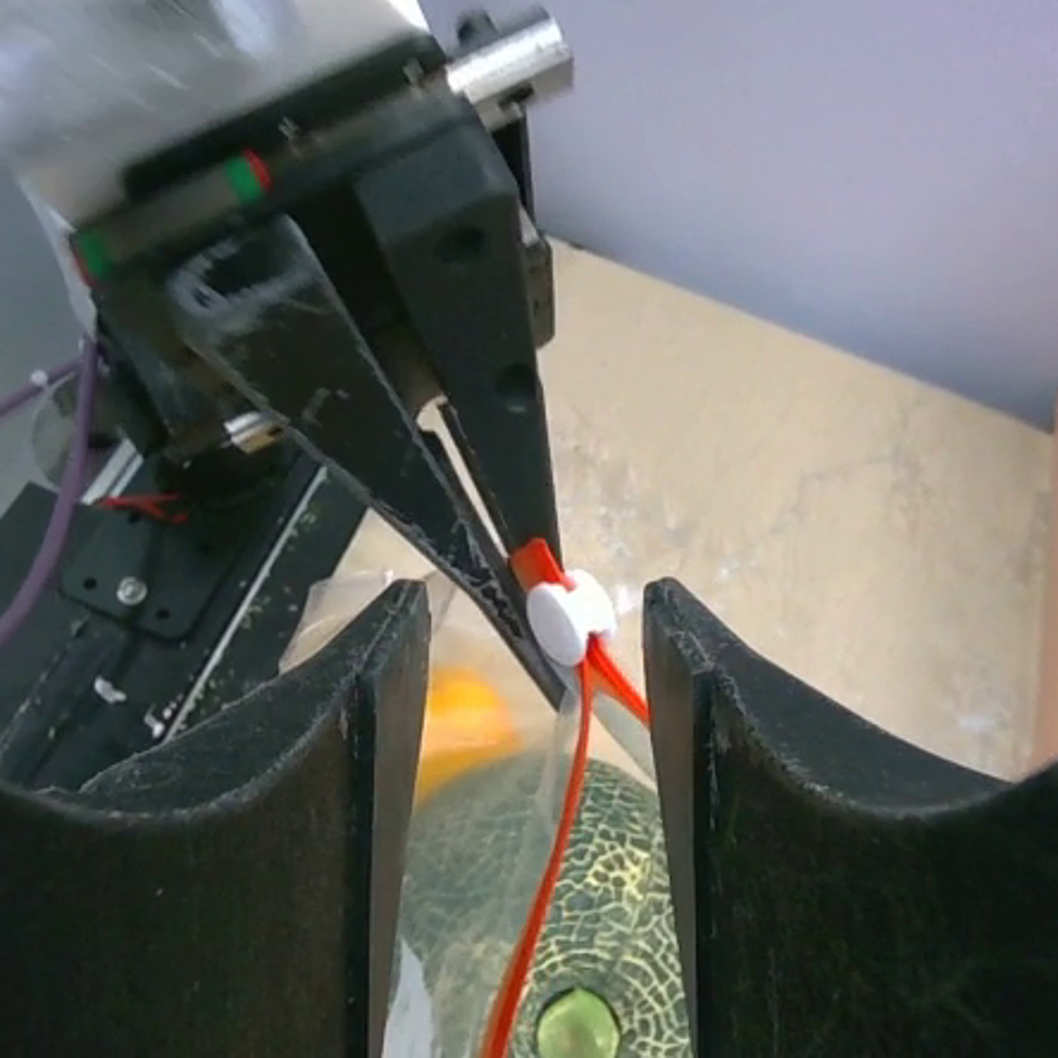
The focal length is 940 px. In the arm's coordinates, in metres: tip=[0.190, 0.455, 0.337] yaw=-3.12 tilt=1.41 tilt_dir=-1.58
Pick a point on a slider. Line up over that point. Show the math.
Slider: at (573, 611)
Going straight down, the gripper lands at: (458, 805)
Error right in the picture ≈ 0.010 m
Error up in the picture ≈ 0.006 m
Picture right, in the arm's axes = (cos(yaw), sin(yaw)) = (cos(-3.12), sin(-3.12)) = (-1.000, -0.022)
Picture up, in the arm's axes = (-sin(yaw), cos(yaw)) = (0.022, -1.000)
Move = error right × picture right + error up × picture up = 0.010 × (-1.000, -0.022) + 0.006 × (0.022, -1.000) = (-0.010, -0.006) m
New position = tip + move = (0.190, 0.455) + (-0.010, -0.006) = (0.180, 0.449) m
Distance to move = √((-0.010)² + (-0.006)²) = 0.012 m
Already lined up (within 0.02 m)? 0.012 < 0.02, so yes
